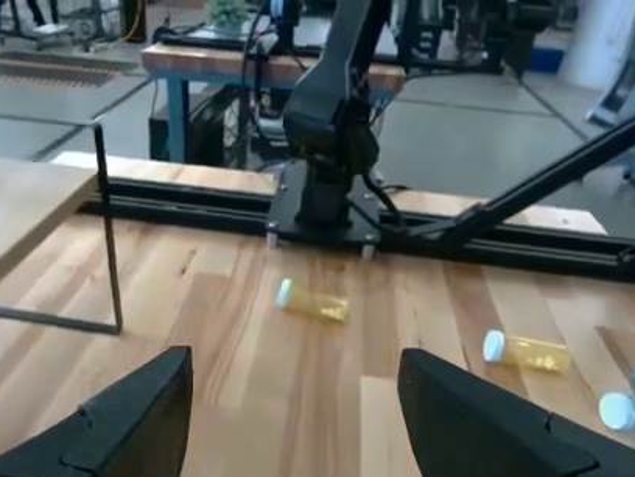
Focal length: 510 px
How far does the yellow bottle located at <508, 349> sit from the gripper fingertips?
approximately 14.5 in
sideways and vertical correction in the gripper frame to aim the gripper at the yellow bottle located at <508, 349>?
7.7 in right, 5.5 in down
